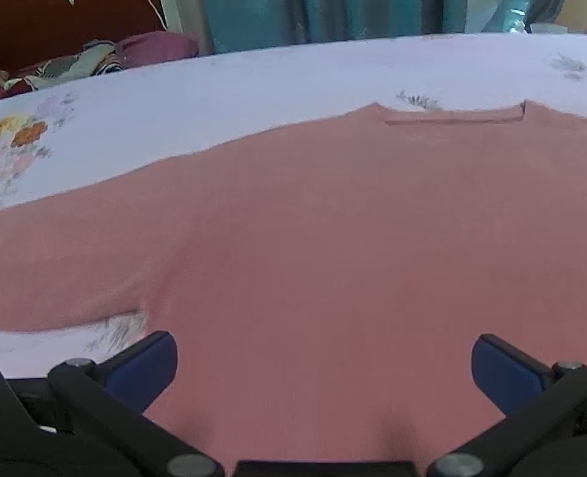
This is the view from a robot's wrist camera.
distance camera to point (85, 136) (inches): 20.4
point (39, 148) depth from viewpoint (inches): 20.3
point (41, 63) vs point (125, 294) farther: point (41, 63)
point (238, 341)-to-point (313, 211) depth gap (inches): 3.1
point (213, 36) observed depth (inches): 53.5
range point (313, 211) to point (41, 63) (inches): 62.0
3D dist point (39, 148) to point (238, 341) (inches): 16.3
